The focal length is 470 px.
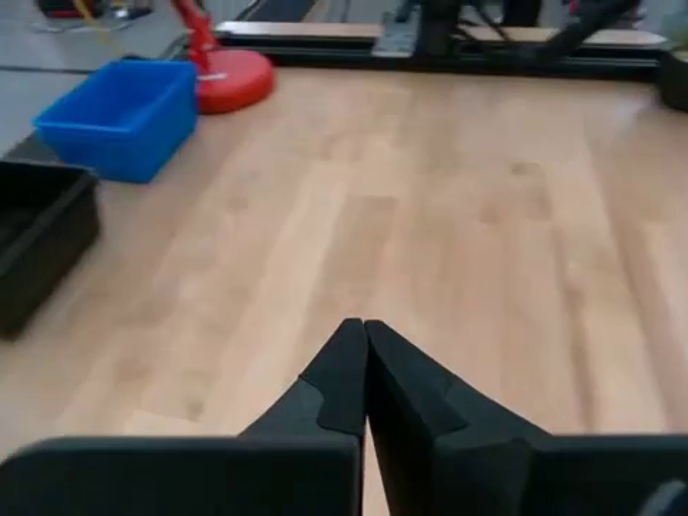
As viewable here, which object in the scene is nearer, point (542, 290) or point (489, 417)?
point (489, 417)

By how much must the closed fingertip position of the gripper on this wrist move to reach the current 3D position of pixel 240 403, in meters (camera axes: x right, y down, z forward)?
(-0.073, 0.075, 0.191)

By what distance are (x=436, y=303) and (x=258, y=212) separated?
190 mm

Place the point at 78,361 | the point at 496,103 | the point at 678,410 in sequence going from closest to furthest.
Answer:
the point at 678,410
the point at 78,361
the point at 496,103

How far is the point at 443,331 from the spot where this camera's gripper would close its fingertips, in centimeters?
24.0

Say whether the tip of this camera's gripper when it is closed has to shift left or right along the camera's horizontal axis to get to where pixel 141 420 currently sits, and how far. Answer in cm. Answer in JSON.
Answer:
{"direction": "left", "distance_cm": 13.6}

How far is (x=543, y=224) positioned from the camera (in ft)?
1.37

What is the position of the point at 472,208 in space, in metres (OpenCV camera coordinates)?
(0.118, -0.046, 0.435)

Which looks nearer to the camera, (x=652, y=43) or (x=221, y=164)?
(x=221, y=164)

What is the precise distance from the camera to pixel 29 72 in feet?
8.92

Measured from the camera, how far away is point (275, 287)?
0.37m

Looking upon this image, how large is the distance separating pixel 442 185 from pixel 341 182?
3.90 inches

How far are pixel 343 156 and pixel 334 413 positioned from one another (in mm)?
460

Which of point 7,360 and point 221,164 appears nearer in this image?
point 7,360

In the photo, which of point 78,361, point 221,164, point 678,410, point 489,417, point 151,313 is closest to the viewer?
point 489,417

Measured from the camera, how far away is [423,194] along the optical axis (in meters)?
0.45

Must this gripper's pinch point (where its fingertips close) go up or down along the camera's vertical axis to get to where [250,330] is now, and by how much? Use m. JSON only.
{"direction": "down", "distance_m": 0.034}

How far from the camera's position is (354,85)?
0.63 meters

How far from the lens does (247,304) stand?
0.36 m

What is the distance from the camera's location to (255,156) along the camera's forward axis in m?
0.51

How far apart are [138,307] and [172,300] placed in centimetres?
2.7

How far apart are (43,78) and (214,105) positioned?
2768 millimetres

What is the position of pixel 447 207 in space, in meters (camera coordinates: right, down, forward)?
(0.096, -0.047, 0.438)

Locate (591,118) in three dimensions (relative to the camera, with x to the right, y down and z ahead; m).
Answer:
(0.282, -0.160, 0.544)

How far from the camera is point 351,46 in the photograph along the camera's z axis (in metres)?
0.68

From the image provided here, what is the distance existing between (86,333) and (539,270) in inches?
14.08

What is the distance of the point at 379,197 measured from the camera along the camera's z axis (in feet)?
1.49
